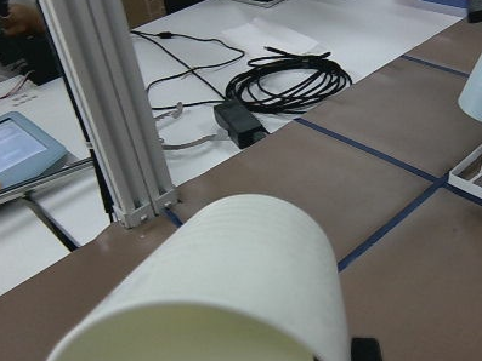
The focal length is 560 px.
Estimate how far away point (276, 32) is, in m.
1.209
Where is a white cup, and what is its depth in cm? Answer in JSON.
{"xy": [214, 331], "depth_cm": 18.9}
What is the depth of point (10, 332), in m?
0.532
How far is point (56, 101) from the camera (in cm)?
106.0
